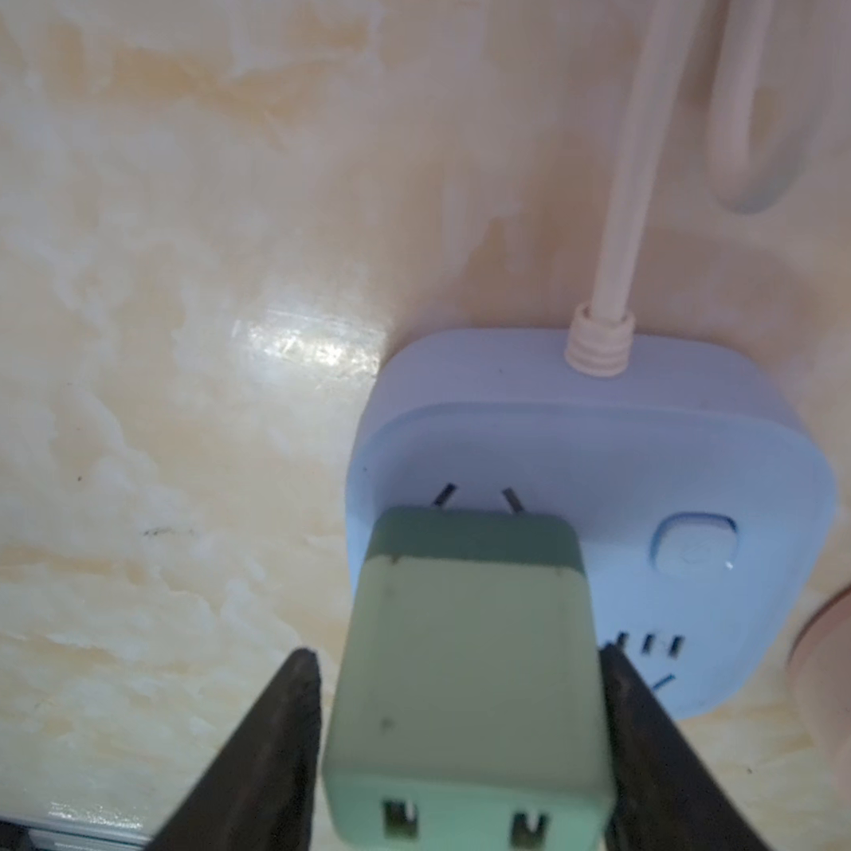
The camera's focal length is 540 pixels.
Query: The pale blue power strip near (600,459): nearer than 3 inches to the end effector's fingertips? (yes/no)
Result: yes
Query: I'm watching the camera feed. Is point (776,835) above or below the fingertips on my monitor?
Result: Point (776,835) appears below the fingertips in the shot.
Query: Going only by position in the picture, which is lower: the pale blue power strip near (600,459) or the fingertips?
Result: In the picture, the fingertips appear lower than the pale blue power strip near (600,459).
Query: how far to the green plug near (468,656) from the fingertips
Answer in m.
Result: Looks like 0.016 metres.
